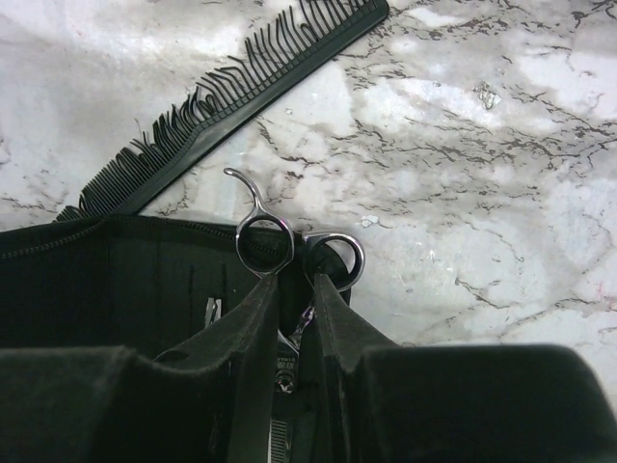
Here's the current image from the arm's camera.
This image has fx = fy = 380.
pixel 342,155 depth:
157 millimetres
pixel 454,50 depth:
146 millimetres
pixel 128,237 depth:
162 millimetres
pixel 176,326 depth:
173 millimetres
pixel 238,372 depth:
70 millimetres
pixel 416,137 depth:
155 millimetres
